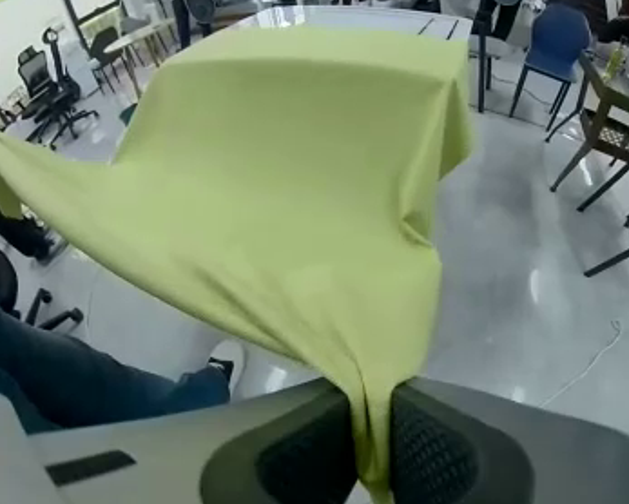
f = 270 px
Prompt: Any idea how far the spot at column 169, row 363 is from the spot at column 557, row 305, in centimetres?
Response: 191.9 centimetres

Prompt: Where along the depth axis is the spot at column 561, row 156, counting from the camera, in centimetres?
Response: 154.9 centimetres

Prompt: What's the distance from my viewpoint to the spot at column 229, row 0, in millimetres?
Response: 5370 millimetres

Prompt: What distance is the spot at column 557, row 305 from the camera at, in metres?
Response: 1.041 metres

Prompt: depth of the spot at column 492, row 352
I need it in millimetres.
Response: 1027 millimetres

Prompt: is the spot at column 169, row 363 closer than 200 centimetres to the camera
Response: yes

